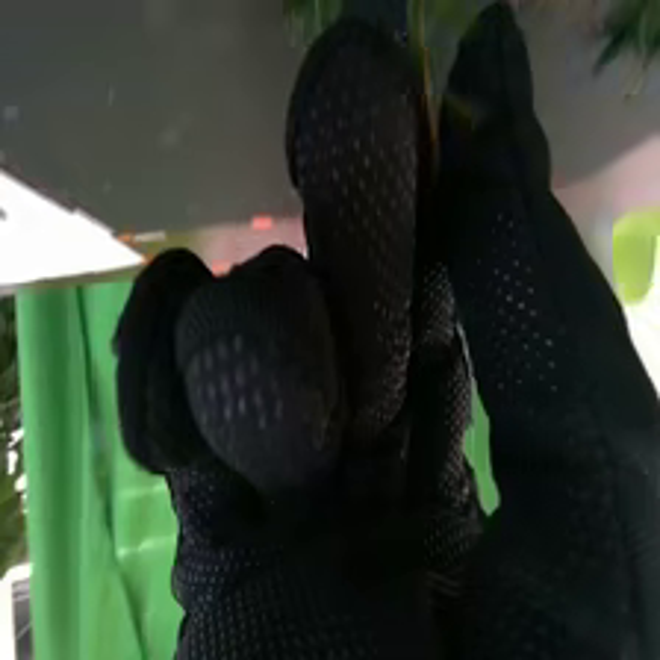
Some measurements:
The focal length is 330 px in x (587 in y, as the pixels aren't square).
In this image, the depth of the point at <30, 422> is roughly 44.9 inches.
The real-world distance between the point at <213, 248> and the point at <60, 163> is approximately 5.8 inches.
The point at <234, 148> lies at roughly 7.2 inches from the camera.
